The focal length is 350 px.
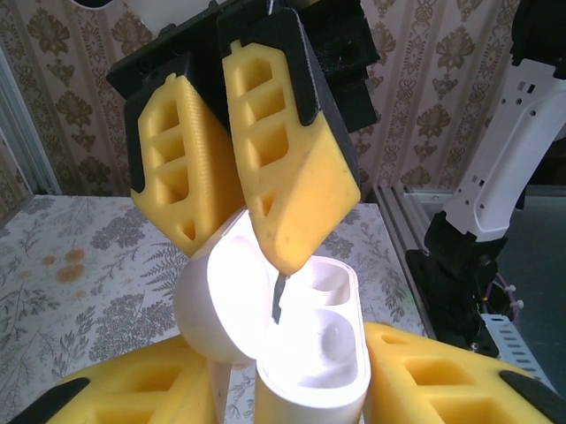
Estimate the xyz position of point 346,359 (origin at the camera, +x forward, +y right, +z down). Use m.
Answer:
(0.066, 0.011, 0.028)

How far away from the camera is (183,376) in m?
0.063

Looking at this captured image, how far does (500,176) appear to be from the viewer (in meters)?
0.368

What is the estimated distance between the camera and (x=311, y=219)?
8.8 centimetres

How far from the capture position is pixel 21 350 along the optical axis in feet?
1.407

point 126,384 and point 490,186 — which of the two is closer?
point 126,384

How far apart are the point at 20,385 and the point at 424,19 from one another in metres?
0.777

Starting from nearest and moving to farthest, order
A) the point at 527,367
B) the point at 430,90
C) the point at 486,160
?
the point at 486,160 → the point at 527,367 → the point at 430,90

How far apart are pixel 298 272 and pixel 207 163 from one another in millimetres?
41

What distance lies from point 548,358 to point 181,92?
1.862 feet

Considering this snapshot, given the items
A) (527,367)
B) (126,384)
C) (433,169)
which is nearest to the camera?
(126,384)

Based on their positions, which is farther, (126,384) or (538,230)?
(538,230)

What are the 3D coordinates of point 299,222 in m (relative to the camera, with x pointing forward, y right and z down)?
(0.085, 0.003, 0.002)

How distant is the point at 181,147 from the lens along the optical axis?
104 millimetres

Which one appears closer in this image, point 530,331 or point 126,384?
point 126,384

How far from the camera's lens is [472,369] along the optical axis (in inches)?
2.47

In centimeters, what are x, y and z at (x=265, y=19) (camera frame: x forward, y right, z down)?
(9.9, -0.6, -5.6)

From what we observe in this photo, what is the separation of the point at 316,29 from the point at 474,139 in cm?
69.9

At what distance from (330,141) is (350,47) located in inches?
2.41

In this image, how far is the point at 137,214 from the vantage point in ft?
2.168

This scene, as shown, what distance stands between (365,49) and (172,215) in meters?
0.093

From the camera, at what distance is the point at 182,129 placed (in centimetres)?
10.1

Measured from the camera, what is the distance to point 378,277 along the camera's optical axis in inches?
21.75
